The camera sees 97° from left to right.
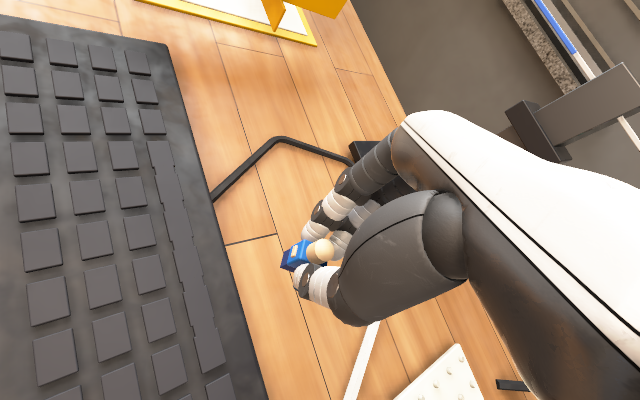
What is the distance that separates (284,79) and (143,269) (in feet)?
1.297

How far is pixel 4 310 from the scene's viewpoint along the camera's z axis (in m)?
0.211

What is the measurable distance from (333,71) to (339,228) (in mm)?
481

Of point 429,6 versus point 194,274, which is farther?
point 429,6

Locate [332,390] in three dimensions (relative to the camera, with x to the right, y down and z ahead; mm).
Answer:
(15, 228, 341)

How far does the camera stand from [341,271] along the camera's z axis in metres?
0.137

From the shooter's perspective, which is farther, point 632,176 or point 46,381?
point 632,176

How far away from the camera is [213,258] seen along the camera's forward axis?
12.02 inches

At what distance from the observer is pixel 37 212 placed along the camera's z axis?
239 millimetres

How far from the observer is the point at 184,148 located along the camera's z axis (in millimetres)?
337

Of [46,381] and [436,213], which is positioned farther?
[46,381]

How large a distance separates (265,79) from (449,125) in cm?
43.4

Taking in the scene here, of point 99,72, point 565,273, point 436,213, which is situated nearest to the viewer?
point 565,273

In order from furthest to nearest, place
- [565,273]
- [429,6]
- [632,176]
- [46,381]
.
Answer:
1. [429,6]
2. [632,176]
3. [46,381]
4. [565,273]

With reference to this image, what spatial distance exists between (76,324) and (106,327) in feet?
0.070

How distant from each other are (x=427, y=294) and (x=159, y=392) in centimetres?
24.8

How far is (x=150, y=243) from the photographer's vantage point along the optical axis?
27.5 cm

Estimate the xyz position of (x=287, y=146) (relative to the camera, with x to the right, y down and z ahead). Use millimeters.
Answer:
(-52, -86, 458)

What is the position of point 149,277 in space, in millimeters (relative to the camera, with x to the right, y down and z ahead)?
(-158, 72, 263)

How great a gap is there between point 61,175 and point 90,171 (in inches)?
0.85

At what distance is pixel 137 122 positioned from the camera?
32.0 centimetres

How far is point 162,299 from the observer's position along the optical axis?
0.262m

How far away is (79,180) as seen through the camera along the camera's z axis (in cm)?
26.8
